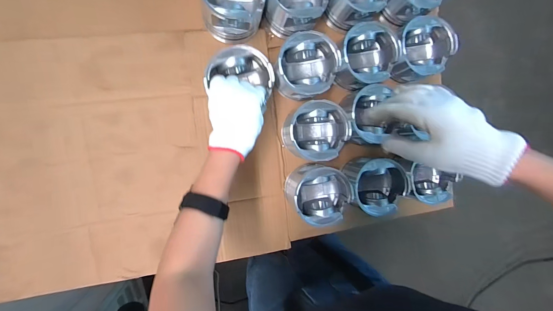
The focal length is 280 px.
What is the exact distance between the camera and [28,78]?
0.502m

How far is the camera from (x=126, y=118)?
52.3 centimetres

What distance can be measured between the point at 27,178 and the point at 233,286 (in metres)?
1.165

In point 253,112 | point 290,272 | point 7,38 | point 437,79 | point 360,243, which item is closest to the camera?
point 253,112

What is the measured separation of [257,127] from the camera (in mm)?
443

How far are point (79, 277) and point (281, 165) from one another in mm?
446

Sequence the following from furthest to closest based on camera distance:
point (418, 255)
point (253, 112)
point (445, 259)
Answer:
point (418, 255) > point (445, 259) > point (253, 112)

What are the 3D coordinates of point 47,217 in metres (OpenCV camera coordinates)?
(-0.431, 0.118, 0.526)

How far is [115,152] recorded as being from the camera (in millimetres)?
532

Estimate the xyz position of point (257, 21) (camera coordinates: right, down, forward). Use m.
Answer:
(-0.035, -0.252, 0.522)

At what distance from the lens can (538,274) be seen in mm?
1353

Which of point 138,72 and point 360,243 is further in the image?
point 360,243

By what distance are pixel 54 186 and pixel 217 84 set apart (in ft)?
1.237

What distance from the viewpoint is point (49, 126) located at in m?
0.513

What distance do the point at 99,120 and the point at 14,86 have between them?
0.505 feet

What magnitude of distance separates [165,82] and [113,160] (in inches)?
7.09

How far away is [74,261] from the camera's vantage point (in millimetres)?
536

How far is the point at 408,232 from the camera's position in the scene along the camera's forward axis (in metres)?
1.712

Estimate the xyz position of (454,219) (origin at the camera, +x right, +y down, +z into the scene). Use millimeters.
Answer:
(949, 342, 1482)

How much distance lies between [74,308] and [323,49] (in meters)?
1.009

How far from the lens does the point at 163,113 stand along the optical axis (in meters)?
0.533

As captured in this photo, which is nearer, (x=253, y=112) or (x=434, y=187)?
(x=253, y=112)

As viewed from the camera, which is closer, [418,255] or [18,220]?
[18,220]
